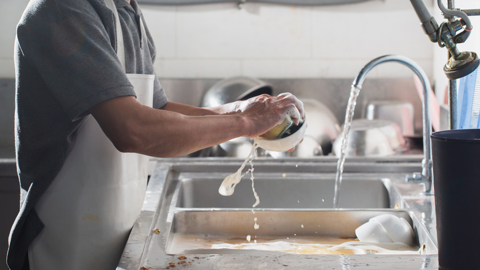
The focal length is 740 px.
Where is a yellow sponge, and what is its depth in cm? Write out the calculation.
Pixel: (278, 129)
Edge pixels: (263, 138), (293, 120)
Apparent size = √((293 − 263)² + (138 − 120)²) = 35 px
Real size ≈ 7.0 cm
Depth = focal length × real size ÷ apparent size = 740 × 7.0 ÷ 35 = 148.0 cm
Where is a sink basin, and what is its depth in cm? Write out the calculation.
Pixel: (281, 232)
Edge pixels: (170, 232), (434, 245)
Apparent size = √((434 − 170)² + (245 − 232)²) = 264 px
Real size ≈ 60.3 cm
Depth = focal length × real size ÷ apparent size = 740 × 60.3 ÷ 264 = 169.0 cm
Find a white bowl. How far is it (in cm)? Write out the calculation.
Pixel: (386, 230)
Edge pixels: (356, 229), (413, 231)
Apparent size = √((413 − 356)² + (231 − 229)²) = 57 px
Real size ≈ 12.4 cm
Depth = focal length × real size ÷ apparent size = 740 × 12.4 ÷ 57 = 161.0 cm
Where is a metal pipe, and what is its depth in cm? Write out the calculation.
Pixel: (424, 110)
Edge pixels: (390, 55), (432, 193)
Apparent size = √((432 − 390)² + (193 − 55)²) = 144 px
Real size ≈ 34.7 cm
Depth = focal length × real size ÷ apparent size = 740 × 34.7 ÷ 144 = 178.3 cm
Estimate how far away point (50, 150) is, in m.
1.437
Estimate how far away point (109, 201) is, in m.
1.483
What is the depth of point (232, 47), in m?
2.857
